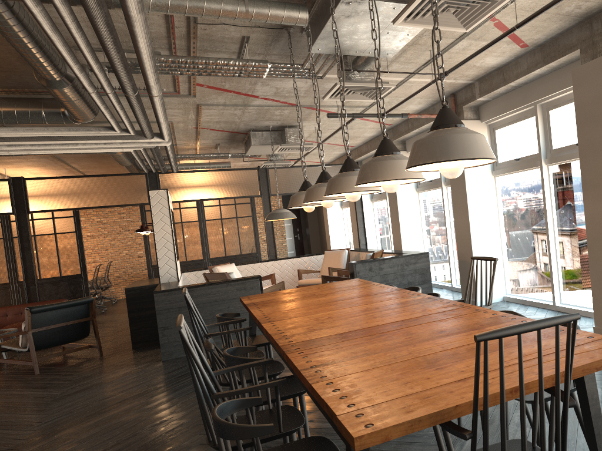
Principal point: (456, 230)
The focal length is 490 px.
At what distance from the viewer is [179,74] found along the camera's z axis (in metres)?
4.45

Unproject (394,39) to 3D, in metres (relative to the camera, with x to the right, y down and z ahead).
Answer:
(-0.52, -1.59, 4.08)

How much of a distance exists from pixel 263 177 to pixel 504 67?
6.28 meters

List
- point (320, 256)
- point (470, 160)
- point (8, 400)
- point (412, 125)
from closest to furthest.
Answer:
1. point (470, 160)
2. point (8, 400)
3. point (412, 125)
4. point (320, 256)

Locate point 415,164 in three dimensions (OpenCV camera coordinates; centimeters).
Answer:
(-15, -24, 179)

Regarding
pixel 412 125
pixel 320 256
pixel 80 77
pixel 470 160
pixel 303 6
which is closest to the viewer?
pixel 470 160

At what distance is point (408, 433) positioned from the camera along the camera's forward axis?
141 centimetres

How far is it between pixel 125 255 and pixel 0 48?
10548 millimetres

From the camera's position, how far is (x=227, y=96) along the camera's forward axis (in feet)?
19.9

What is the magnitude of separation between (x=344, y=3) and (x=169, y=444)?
3230 mm

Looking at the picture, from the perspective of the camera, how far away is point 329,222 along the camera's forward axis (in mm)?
14399

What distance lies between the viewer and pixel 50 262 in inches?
368

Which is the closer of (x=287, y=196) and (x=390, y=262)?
(x=390, y=262)

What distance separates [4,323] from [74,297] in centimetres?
189

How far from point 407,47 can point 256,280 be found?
3.44m

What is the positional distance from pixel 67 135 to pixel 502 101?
5230 mm

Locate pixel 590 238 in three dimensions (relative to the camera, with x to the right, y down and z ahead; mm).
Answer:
(1347, 83, 4900)

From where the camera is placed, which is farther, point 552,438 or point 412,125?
point 412,125

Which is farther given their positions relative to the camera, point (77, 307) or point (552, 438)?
point (77, 307)

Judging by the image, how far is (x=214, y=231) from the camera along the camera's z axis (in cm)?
1069

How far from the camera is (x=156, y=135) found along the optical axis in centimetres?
633

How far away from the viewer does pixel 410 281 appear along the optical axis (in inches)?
283

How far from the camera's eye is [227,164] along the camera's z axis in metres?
10.5
